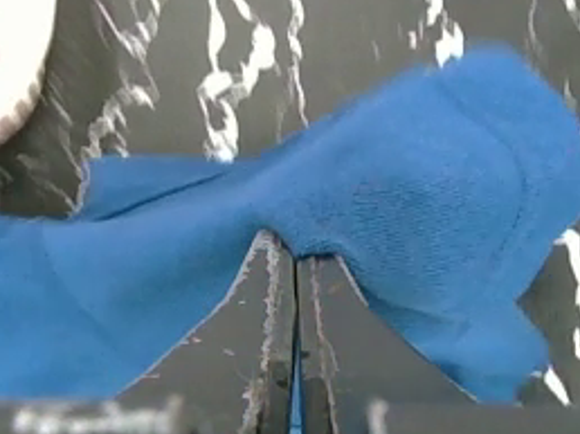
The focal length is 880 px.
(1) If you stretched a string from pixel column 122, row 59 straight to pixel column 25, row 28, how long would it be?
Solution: I'd say 9.3 centimeters.
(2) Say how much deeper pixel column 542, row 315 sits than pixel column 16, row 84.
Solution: 6.6 centimeters more distance.
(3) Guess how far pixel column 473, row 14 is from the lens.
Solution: Pixel column 473, row 14 sits about 50.1 centimeters away.
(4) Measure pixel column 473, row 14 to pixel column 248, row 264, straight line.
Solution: Straight line: 40.9 centimeters.
